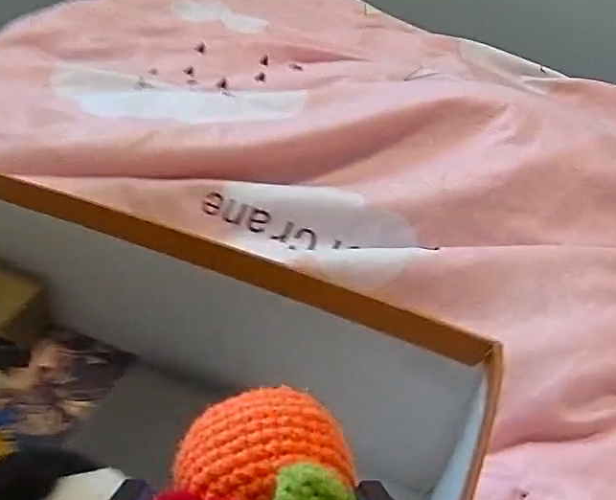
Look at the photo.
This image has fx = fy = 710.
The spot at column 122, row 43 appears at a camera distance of 78.9 cm.
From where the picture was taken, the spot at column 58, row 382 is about 36.1 cm away.
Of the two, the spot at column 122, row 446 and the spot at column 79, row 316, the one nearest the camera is the spot at column 122, row 446.
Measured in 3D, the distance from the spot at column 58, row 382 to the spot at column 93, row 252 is 7.3 cm.
